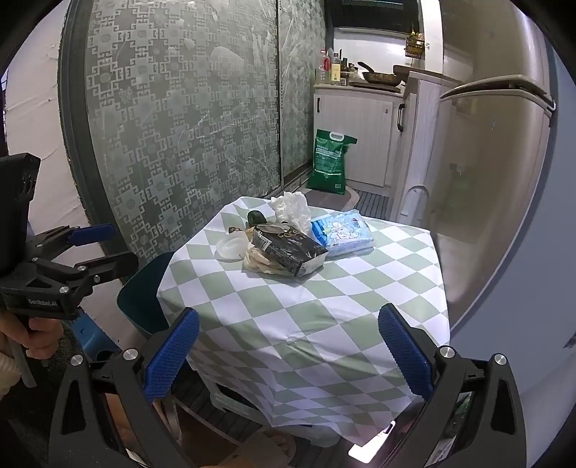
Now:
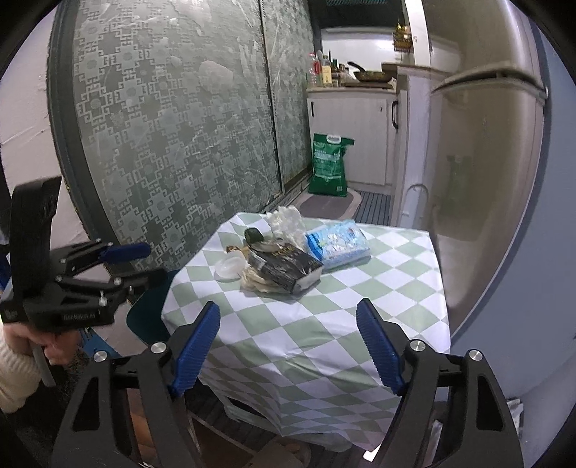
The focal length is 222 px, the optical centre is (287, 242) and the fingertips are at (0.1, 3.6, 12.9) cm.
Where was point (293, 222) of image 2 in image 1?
[298, 207]
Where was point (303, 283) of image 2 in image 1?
[307, 267]
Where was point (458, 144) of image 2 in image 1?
[462, 152]
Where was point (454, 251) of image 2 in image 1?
[455, 249]
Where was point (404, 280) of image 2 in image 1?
[405, 272]
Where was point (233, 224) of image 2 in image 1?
[236, 206]
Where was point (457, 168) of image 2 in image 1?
[458, 176]
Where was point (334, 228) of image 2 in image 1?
[339, 217]
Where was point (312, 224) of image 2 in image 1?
[316, 212]
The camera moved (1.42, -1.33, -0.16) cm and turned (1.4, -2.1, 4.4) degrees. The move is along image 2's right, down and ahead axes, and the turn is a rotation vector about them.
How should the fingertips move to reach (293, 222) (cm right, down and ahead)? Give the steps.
Match in image 1: (298, 207)
Lens distortion: small
With the camera's turn undone = (298, 207) rotated by (-1.4, 2.1, -4.4) degrees = (304, 211)
Shift in x = 304 − 293 = 11 px
Pixels from centre = 304 − 287 = 17 px
Depth = (focal length × move right − pixels from centre × move ahead) ÷ shift = (222 × 1.42 − 17 × (-0.16)) ÷ 11 = (315.24 − (-2.72)) ÷ 11 = 317.96 ÷ 11 = 28.9 cm
Right of the camera = (x − centre x) × depth ÷ focal length = (293 − 287) × 28.9 ÷ 222 = 0.8 cm
Down from the camera = (y − centre y) × depth ÷ focal length = (222 − 242) × 28.9 ÷ 222 = -2.6 cm
From the fingertips = (right, down, depth) − fingertips = (0.8, -2.6, 28.9) − (0.1, 3.6, 12.9) = (0.7, -6.2, 16.0) cm
Between the fingers? no
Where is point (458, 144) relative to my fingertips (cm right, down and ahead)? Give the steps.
Match in image 1: (462, 152)
Lens distortion: too large to triangulate
Depth ≈ 17.9 cm
Right of the camera ≈ 19.7 cm
Down from the camera ≈ -11.4 cm
From the fingertips = (right, down, depth) − fingertips = (19.7, -11.4, 17.9) − (0.1, 3.6, 12.9) = (19.6, -15.0, 5.0) cm
Between the fingers? no
